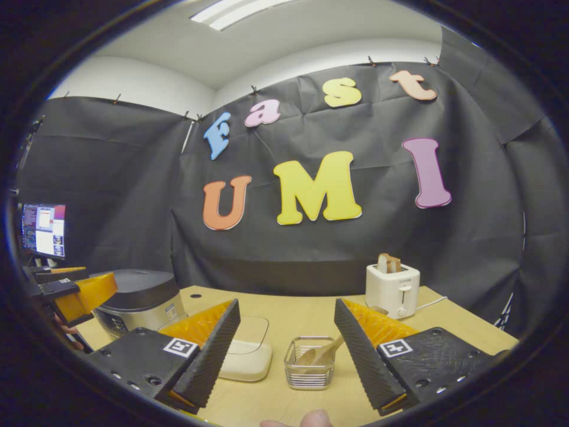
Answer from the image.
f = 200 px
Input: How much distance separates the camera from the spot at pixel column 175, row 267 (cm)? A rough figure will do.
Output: 106
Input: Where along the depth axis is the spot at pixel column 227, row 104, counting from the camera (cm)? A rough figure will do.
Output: 125
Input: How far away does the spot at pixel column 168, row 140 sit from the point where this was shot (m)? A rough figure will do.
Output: 1.20
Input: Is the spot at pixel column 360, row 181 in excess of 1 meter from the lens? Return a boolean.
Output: False
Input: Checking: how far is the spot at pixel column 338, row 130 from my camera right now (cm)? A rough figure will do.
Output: 76
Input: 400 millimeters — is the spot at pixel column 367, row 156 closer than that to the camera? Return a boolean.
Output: False
